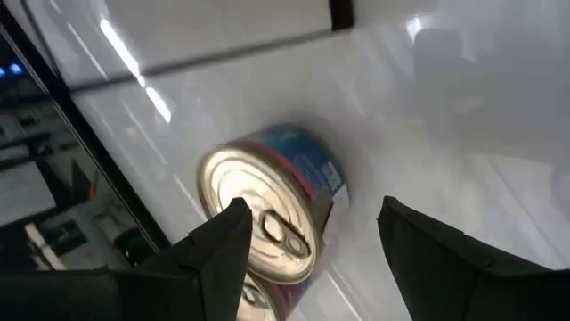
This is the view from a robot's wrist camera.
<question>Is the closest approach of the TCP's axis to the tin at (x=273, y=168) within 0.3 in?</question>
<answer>No</answer>
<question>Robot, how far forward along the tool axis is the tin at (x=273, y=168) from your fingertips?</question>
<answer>3 cm</answer>
